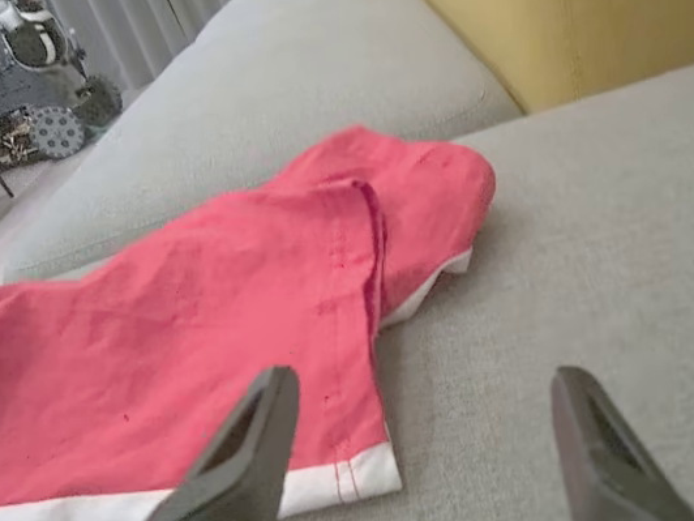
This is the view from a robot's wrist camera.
How far is the spot at (253, 115) from where the picture was taken? Roughly is fine.
approximately 712 mm

How far is the spot at (145, 381) from where the picture was taken? Roughly is fine.
approximately 241 mm

How far is the spot at (517, 402) from where the picture was taken? Roughly is fine.
approximately 195 mm

